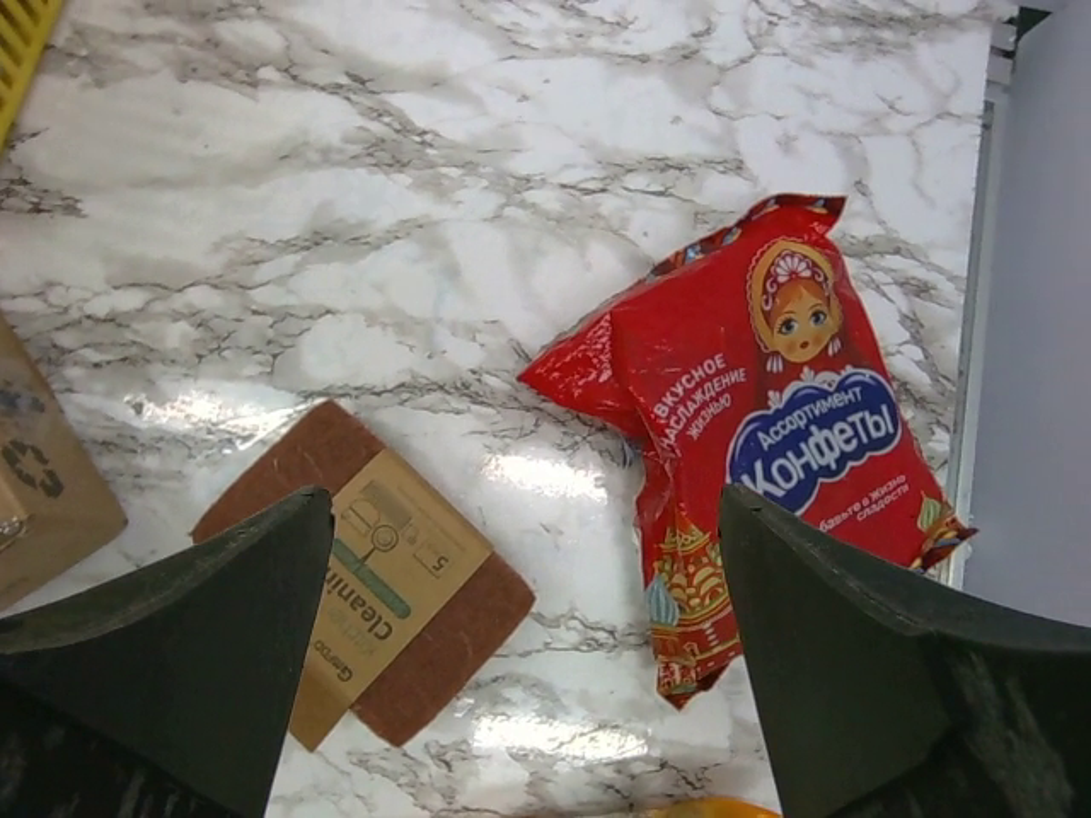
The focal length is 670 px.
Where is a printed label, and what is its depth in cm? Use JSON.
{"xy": [793, 447], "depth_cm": 36.2}
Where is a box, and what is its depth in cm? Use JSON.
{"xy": [62, 512], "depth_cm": 30.3}
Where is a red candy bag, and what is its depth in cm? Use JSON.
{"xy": [740, 365], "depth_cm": 35.1}
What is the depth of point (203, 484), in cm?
37.2
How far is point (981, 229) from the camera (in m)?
0.478
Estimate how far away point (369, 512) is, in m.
0.330
